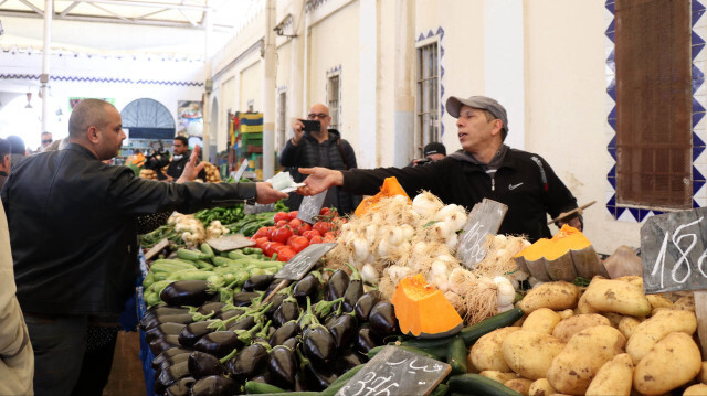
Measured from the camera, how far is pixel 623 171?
14.6 feet

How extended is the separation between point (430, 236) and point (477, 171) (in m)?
1.07

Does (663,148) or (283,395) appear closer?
(283,395)

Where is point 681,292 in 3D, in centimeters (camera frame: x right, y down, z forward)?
(89, 26, 155)

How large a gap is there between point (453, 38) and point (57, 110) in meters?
21.7

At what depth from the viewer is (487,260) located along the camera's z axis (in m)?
2.04

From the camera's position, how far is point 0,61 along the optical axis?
22781 mm

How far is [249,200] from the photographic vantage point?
11.0ft

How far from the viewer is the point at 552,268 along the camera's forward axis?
5.77 ft

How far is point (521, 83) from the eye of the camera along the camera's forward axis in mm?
5406

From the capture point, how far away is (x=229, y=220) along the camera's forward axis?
560 centimetres

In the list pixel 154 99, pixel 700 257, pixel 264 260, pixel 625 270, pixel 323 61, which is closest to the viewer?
pixel 700 257

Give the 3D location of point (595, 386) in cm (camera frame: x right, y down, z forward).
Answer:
(52, 41, 122)

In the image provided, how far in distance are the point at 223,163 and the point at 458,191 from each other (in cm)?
1584

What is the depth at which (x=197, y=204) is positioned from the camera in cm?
312

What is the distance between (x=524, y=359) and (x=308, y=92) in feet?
36.2

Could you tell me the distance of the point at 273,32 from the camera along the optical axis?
13.6 m

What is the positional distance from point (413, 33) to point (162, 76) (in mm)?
20333

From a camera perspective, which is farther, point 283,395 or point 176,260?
point 176,260

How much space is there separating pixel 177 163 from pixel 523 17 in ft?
18.3

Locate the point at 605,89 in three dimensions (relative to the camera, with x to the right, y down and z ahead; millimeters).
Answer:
(2022, -867, 4555)

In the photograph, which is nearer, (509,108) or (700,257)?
(700,257)

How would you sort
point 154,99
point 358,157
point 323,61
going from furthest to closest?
1. point 154,99
2. point 323,61
3. point 358,157
